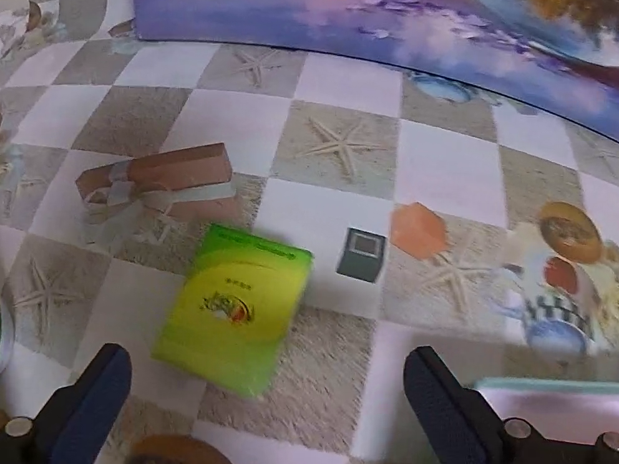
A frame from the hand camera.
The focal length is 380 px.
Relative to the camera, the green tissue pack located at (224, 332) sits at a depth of 14.6 centimeters.
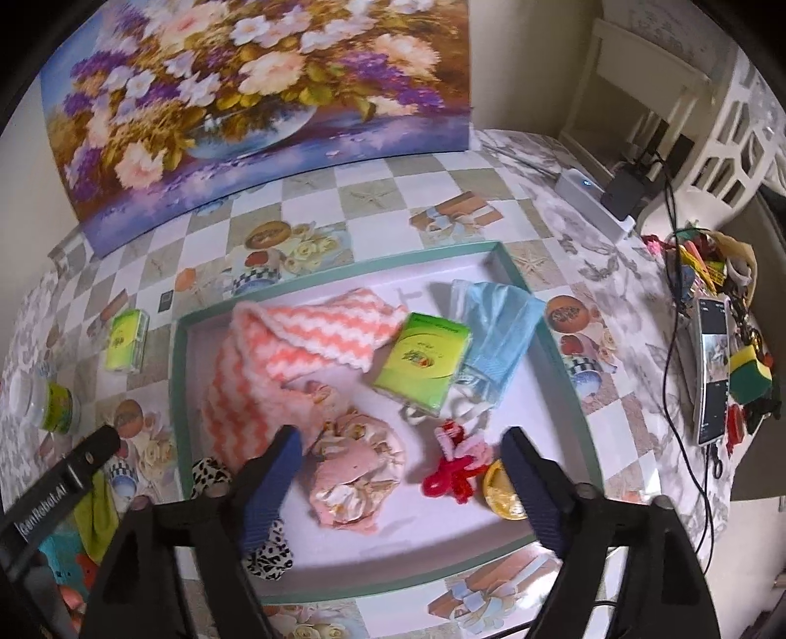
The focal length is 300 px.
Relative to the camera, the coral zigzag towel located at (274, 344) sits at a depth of 17.3 centimeters.
